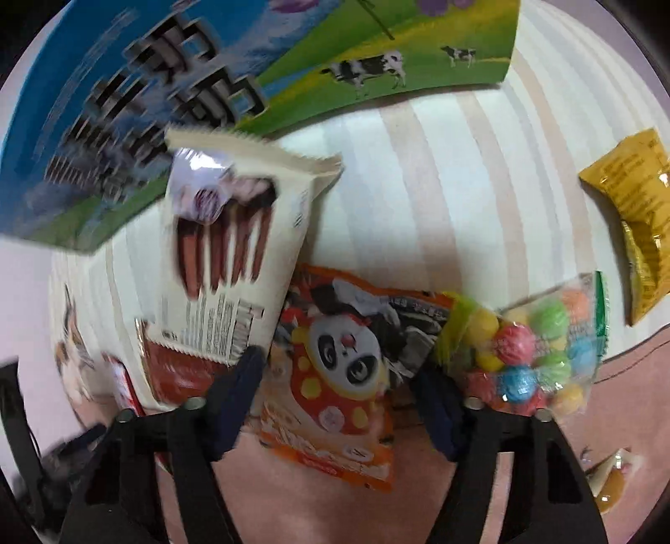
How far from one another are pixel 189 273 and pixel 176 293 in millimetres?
12

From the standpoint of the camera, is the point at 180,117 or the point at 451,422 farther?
the point at 180,117

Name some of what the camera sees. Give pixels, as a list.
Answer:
- orange panda packet (339, 368)
- cream wafer-stick packet (235, 250)

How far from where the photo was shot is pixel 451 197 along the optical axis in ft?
0.288

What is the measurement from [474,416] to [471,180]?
8.4cm

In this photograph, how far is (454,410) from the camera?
0.066 meters

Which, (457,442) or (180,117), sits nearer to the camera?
(457,442)

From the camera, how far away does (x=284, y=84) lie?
0.083 m

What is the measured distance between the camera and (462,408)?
0.066m

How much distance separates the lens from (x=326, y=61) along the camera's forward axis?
0.072m

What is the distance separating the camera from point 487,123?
80 millimetres

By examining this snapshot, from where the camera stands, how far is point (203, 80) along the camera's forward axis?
2.98 inches

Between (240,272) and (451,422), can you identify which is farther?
(240,272)

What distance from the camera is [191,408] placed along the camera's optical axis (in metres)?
0.065

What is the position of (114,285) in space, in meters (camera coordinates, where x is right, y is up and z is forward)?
(-0.149, -0.002, 0.131)

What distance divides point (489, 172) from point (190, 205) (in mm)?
121

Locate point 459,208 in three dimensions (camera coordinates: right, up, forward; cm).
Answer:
(4.8, 2.8, 8.8)
